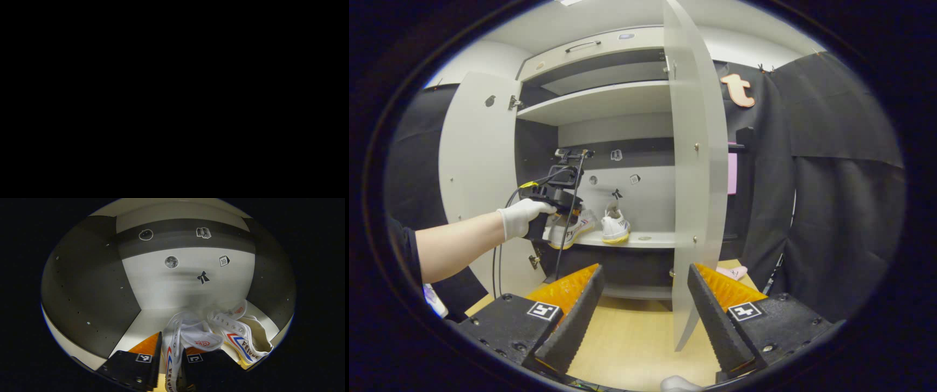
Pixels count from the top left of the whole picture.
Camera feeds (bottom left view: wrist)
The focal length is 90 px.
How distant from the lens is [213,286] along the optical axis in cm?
27.7

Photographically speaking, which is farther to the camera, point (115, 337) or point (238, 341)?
point (115, 337)

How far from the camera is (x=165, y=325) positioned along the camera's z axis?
0.245 metres

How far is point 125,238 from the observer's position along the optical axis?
0.572 ft

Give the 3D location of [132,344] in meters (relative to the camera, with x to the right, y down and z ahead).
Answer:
(-0.099, 0.140, 0.168)

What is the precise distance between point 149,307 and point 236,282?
36.8cm

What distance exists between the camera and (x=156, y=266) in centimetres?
23.8

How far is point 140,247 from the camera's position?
0.198 metres

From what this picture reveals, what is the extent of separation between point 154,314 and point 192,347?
0.243m

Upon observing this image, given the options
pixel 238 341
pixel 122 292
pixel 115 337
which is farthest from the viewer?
pixel 122 292

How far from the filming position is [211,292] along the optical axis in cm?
29.0

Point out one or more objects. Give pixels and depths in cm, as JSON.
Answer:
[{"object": "shelf", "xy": [145, 324], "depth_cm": 25.5}]

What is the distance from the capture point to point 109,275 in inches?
7.00

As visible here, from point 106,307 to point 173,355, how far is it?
0.601ft

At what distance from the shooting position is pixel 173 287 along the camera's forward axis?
284 millimetres

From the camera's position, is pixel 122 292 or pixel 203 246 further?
pixel 122 292

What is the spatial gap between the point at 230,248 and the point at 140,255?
277mm

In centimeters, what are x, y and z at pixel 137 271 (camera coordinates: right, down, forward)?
(-10.8, -8.8, 24.7)
